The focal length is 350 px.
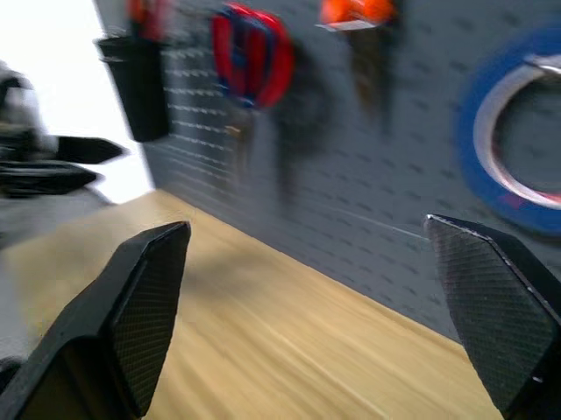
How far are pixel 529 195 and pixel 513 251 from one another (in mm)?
172

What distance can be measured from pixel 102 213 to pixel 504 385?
2.323 feet

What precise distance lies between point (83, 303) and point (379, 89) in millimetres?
250

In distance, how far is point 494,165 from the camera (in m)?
0.21

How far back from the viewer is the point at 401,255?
1.068ft

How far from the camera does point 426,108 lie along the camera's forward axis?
0.786 ft

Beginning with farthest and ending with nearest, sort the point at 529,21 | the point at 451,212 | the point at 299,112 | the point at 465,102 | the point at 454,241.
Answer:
the point at 299,112 > the point at 451,212 > the point at 465,102 > the point at 529,21 > the point at 454,241

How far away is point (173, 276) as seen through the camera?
0.291 feet

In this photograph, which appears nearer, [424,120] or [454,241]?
[454,241]

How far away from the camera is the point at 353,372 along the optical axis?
287 millimetres

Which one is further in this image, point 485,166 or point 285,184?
point 285,184

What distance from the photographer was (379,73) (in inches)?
9.99

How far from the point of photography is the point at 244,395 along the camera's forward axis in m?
0.28

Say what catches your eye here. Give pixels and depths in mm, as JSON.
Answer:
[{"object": "scissors", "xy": [255, 61], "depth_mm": 301}]

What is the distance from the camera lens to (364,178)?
12.22 inches

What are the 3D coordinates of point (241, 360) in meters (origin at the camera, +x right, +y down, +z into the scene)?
(-0.032, 0.138, 0.314)

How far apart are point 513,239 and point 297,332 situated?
11.12 inches

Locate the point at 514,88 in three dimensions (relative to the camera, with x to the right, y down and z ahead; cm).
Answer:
(13.5, -6.8, 19.4)
